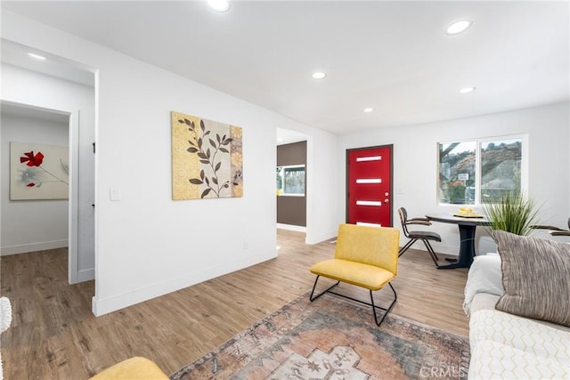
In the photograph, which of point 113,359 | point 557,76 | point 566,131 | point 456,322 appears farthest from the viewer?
point 566,131

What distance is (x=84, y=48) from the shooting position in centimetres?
216

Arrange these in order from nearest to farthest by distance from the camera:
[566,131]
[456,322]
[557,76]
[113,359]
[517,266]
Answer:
[517,266], [113,359], [456,322], [557,76], [566,131]

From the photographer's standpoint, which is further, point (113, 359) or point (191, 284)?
point (191, 284)

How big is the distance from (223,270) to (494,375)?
2929 mm

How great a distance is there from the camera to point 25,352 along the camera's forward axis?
177 cm

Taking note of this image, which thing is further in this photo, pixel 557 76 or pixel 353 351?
pixel 557 76

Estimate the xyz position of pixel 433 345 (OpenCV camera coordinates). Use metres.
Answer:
(1.14, 1.20, 1.86)

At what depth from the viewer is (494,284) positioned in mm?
1604

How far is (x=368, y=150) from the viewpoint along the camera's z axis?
17.7 ft

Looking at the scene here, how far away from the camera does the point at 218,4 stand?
1.71 m

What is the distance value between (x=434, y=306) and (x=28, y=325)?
380 cm

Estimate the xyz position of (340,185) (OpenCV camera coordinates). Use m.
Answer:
(1.35, -0.11, 5.84)

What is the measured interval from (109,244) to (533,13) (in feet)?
13.2

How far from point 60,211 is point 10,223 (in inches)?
26.5

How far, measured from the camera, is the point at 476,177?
168 inches

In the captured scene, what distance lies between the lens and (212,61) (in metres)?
2.51

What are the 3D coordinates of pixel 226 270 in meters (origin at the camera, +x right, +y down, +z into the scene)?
(-0.82, 1.14, 3.37)

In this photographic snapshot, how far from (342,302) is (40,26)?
3.66 m

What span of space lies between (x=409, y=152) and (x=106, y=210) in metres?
5.04

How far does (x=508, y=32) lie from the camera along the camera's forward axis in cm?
197

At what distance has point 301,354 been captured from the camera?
5.80 ft

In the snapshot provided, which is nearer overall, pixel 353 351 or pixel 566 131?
pixel 353 351
